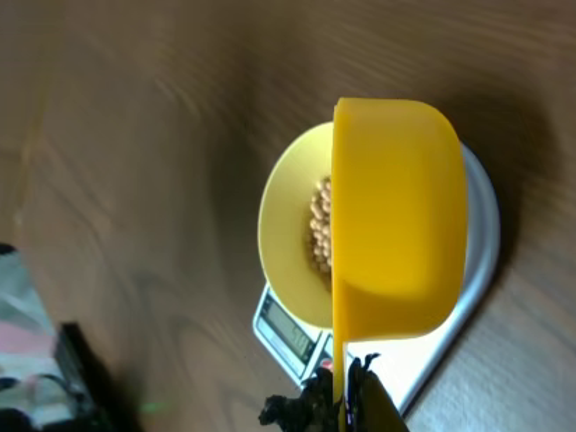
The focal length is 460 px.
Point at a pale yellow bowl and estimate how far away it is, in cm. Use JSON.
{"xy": [301, 168], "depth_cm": 29.0}
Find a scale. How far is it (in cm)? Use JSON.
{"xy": [298, 343], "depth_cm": 36.0}
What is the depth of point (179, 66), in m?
0.518
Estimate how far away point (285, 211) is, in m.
0.302
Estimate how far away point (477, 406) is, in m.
0.282
